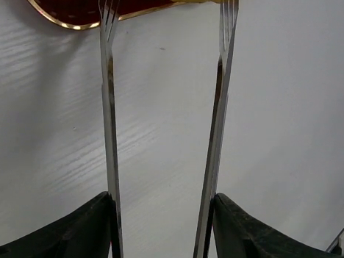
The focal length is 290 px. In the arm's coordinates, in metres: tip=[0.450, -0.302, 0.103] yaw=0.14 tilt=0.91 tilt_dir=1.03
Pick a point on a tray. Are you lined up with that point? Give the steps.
Tray: pixel (69, 7)
Spot straight below the gripper: (96, 165)
Offset right in the picture ≈ -0.016 m
Offset up in the picture ≈ 0.101 m
Picture right, in the arm's axes = (cos(yaw), sin(yaw)) = (cos(0.14), sin(0.14)) = (0.990, 0.140)
Picture up, in the arm's axes = (-sin(yaw), cos(yaw)) = (-0.140, 0.990)
Move = offset right × picture right + offset up × picture up = -0.016 × (0.990, 0.140) + 0.101 × (-0.140, 0.990) = (-0.030, 0.098) m
Target = tip + move = (0.450, -0.302) + (-0.030, 0.098) = (0.420, -0.204) m
Length of the move = √((-0.030)² + 0.098²) = 0.102 m
Lined up (within 0.02 m)? 0.102 ≥ 0.02, so no
